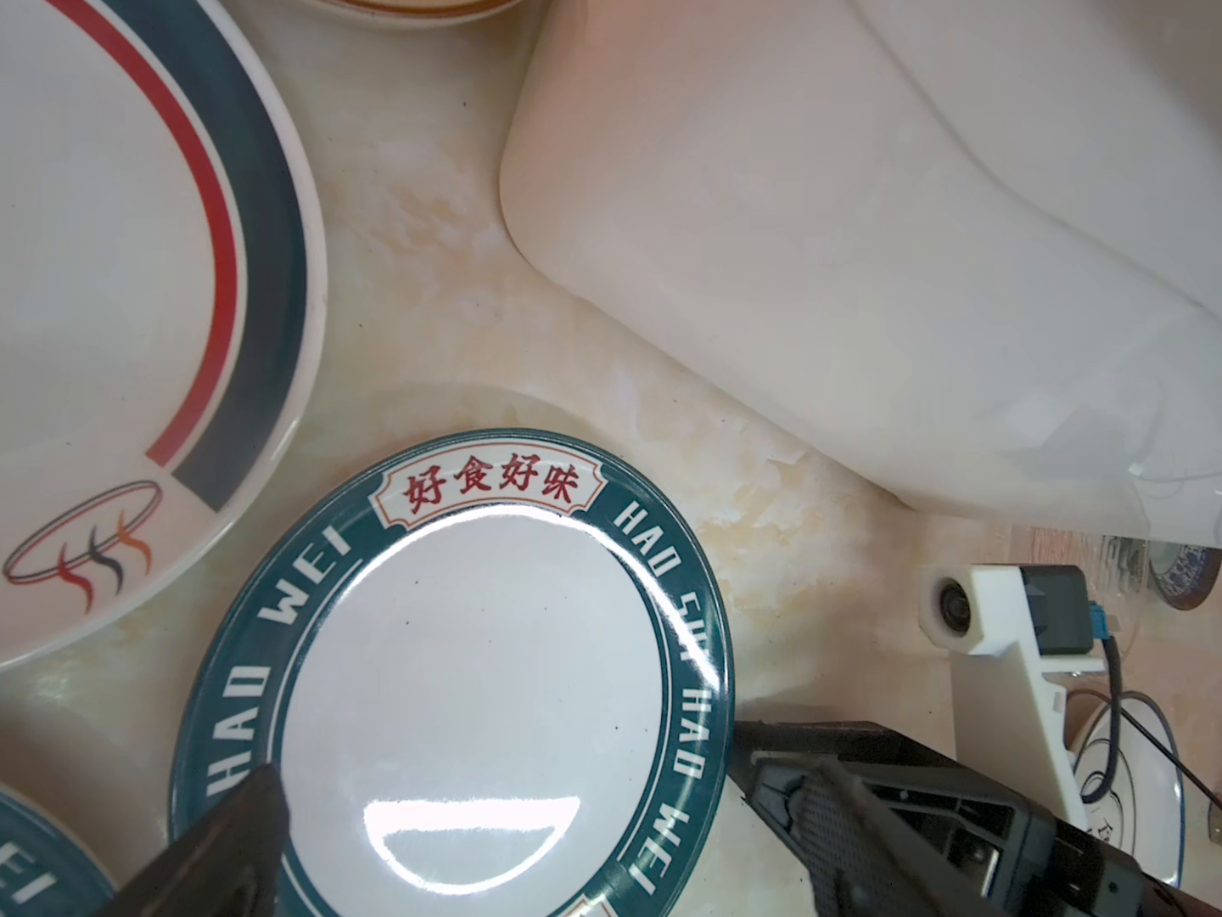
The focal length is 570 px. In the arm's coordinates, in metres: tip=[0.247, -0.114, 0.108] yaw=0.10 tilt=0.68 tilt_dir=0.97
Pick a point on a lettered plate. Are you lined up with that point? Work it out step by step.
Lettered plate: pixel (449, 707)
Spot straight below the gripper: (411, 645)
Offset right in the picture ≈ 0.013 m
Offset up in the picture ≈ -0.019 m
Picture right, in the arm's axes = (cos(yaw), sin(yaw)) = (cos(0.10), sin(0.10)) = (0.995, 0.100)
Picture up, in the arm's axes = (-sin(yaw), cos(yaw)) = (-0.100, 0.995)
Move = offset right * picture right + offset up * picture up = 0.013 * (0.995, 0.100) + (-0.019) * (-0.100, 0.995) = (0.015, -0.018) m
Target = tip + move = (0.247, -0.114) + (0.015, -0.018) = (0.262, -0.132) m
Distance to move = sqrt(0.015^2 + (-0.018)^2) = 0.023 m
Lined up (within 0.02 m)? 0.023 >= 0.02, so no
